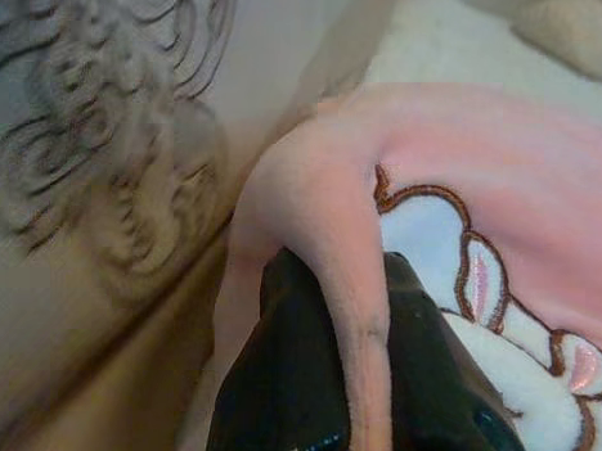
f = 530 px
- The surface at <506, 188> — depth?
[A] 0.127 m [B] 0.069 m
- A
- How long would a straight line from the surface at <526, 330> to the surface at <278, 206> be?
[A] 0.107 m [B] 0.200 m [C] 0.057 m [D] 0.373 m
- C
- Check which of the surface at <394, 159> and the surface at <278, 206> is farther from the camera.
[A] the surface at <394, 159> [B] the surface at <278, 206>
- A
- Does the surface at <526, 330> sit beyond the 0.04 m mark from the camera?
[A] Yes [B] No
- A
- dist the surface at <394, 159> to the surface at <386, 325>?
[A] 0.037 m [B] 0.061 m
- B
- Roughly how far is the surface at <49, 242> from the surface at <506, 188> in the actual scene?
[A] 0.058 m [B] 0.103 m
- B
